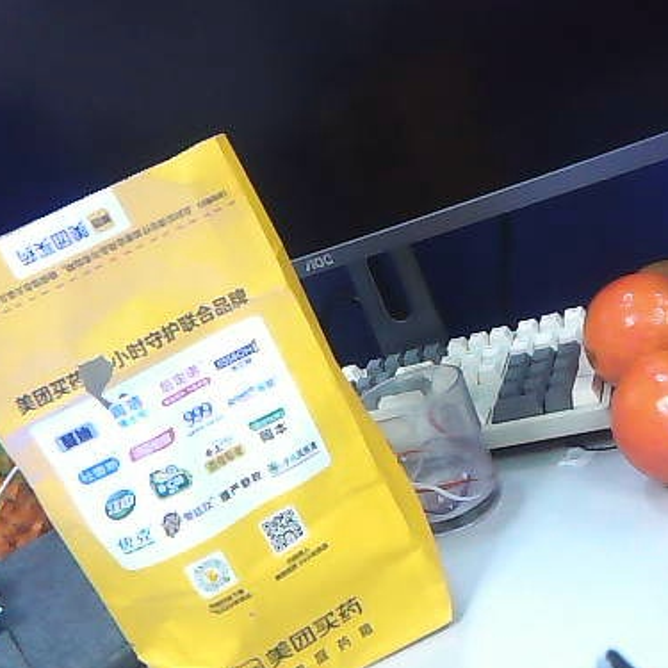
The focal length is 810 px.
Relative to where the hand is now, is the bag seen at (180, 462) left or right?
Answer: Left.
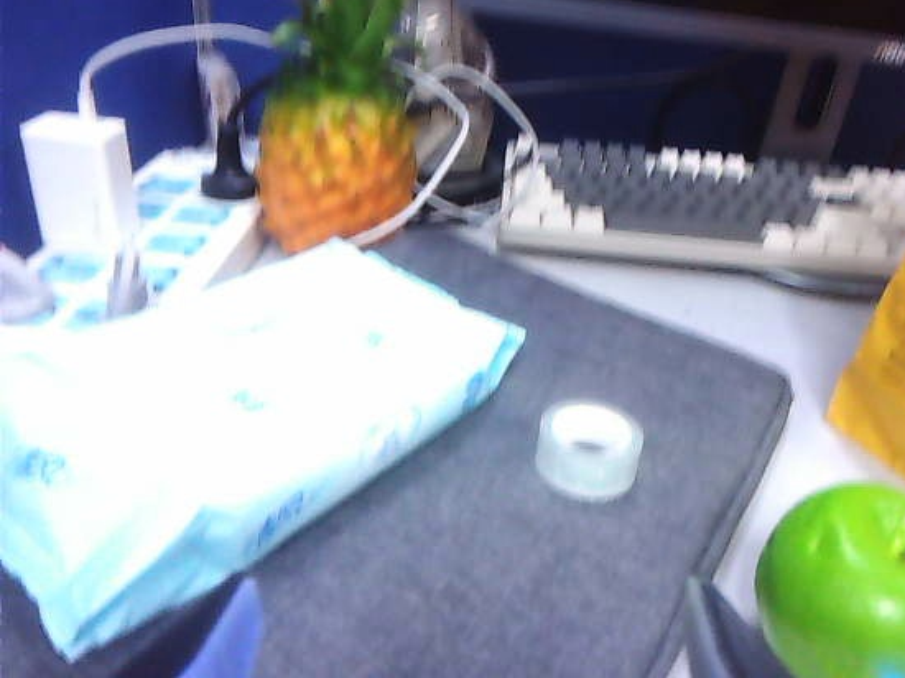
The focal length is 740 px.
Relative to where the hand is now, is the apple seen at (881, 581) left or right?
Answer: Right.
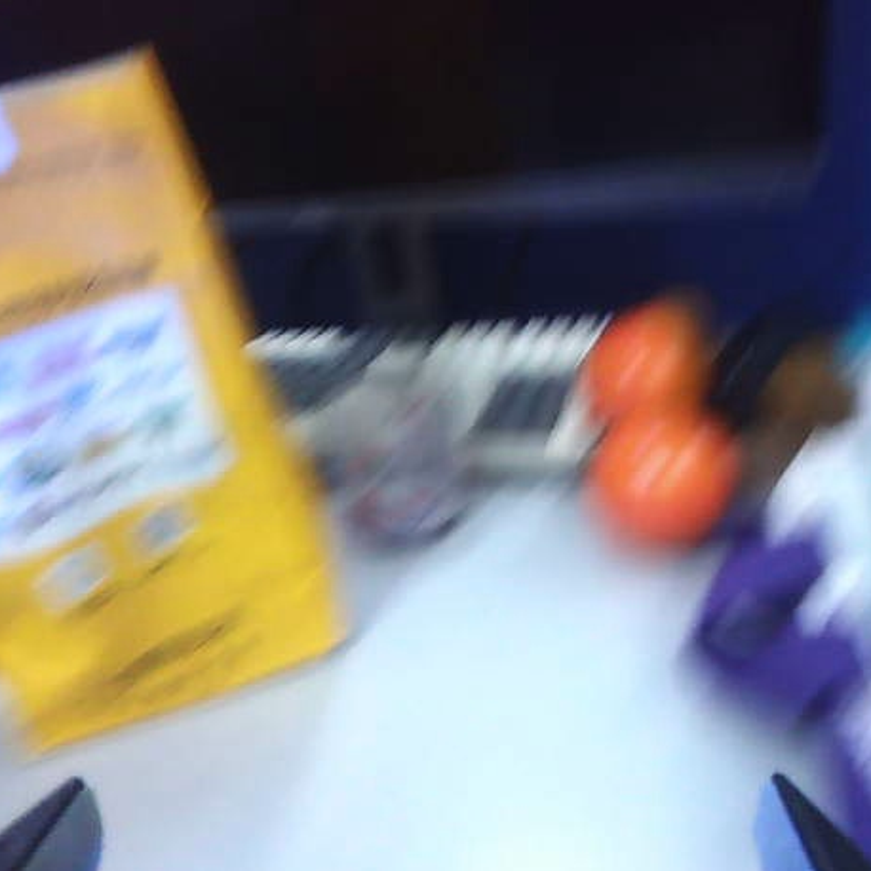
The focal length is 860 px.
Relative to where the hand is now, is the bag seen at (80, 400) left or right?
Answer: Left.
